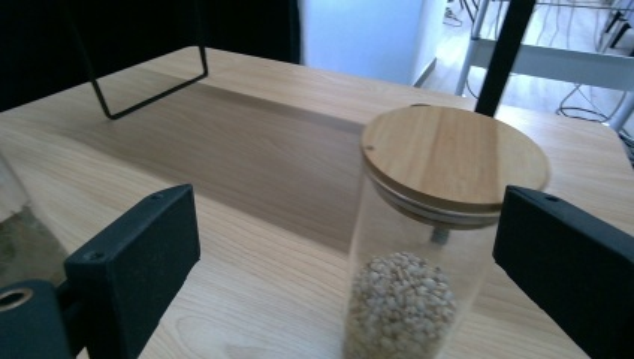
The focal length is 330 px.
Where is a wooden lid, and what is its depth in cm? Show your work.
Position in the image: (446, 156)
Opposite edges: (363, 132), (541, 188)
Size in pixels = sqrt((541 - 363)^2 + (188 - 132)^2) = 187 px
Real size: about 6.3 cm
Distance = focal length * real size / size in pixels = 330 * 6.3 / 187 = 11.1 cm
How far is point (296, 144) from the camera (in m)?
0.412
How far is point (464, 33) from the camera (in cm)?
311.6
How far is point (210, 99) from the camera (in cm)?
51.3
